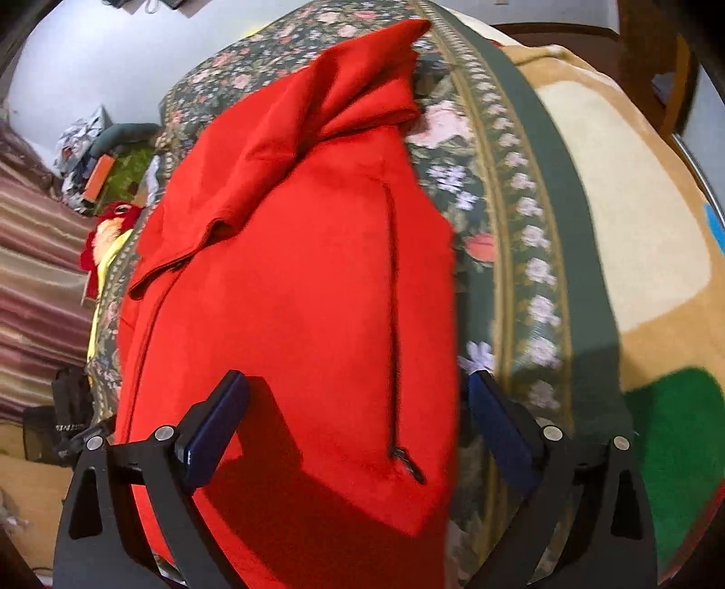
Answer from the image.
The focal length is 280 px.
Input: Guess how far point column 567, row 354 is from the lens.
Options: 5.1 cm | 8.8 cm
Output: 8.8 cm
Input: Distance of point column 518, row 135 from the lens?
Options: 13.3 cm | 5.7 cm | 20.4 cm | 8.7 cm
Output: 13.3 cm
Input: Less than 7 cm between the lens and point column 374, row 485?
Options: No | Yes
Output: No
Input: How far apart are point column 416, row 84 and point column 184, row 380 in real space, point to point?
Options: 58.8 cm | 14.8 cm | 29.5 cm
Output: 29.5 cm
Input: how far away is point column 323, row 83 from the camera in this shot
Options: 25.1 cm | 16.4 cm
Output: 16.4 cm
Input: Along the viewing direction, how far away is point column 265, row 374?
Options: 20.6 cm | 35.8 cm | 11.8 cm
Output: 11.8 cm
